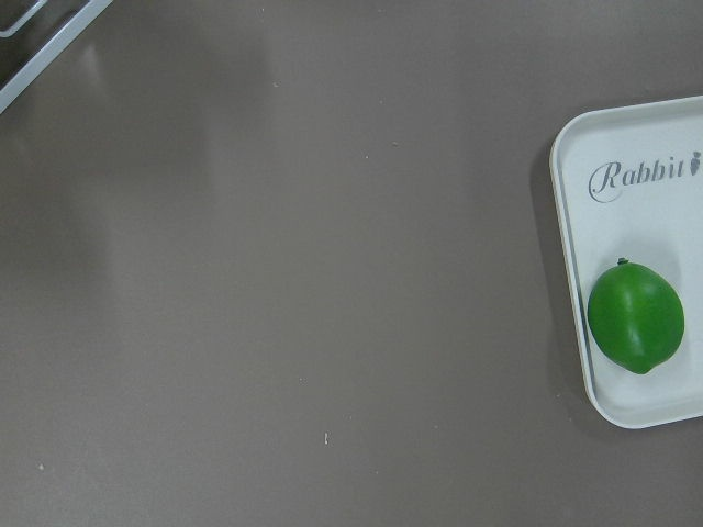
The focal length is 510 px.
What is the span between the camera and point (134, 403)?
0.337 m

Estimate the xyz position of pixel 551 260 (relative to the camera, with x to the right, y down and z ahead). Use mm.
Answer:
(140, -4, 359)

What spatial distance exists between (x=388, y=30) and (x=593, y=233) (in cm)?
20.1

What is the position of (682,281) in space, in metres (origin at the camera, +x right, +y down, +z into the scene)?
(0.236, 0.011, 0.364)

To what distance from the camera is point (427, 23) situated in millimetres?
354

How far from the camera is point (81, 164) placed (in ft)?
1.102

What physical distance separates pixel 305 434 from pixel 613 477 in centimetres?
22.0

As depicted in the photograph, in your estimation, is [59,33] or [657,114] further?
[657,114]

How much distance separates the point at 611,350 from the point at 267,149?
26.2 centimetres

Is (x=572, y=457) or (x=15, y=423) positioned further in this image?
(x=572, y=457)

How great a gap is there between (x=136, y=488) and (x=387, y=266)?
222 mm

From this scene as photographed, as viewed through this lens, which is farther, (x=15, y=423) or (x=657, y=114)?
(x=657, y=114)

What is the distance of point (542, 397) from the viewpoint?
0.358 m

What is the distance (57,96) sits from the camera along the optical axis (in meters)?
0.335

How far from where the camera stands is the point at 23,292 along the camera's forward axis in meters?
0.333

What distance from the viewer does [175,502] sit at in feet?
1.112

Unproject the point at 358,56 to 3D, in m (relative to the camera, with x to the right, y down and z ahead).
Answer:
(0.005, -0.144, 0.350)

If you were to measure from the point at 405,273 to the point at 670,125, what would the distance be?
219 mm

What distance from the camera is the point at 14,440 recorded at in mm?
332

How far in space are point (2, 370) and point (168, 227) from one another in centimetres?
14.1

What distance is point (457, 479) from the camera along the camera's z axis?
0.353 metres
